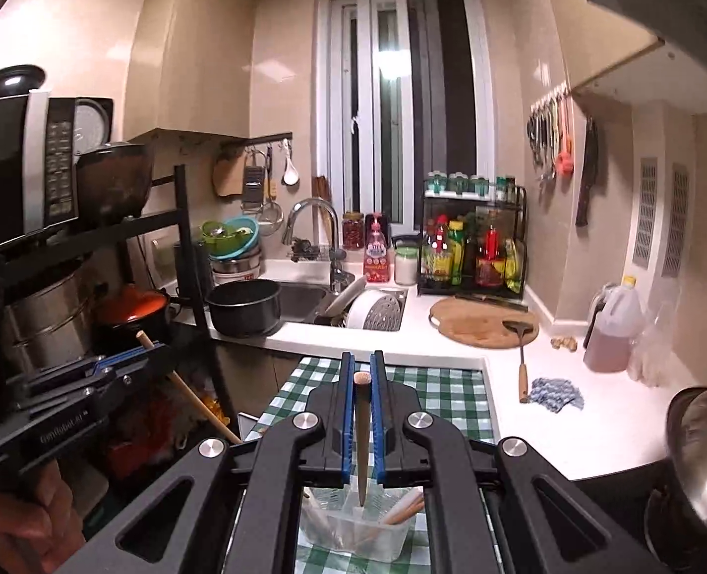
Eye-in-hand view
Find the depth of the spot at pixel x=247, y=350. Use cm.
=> 88.2 centimeters
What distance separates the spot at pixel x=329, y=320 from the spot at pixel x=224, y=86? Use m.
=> 1.049 meters
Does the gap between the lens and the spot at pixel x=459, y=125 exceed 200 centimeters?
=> no
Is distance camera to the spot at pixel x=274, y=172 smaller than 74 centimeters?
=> no
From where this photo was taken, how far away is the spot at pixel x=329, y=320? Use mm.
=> 1025 millimeters
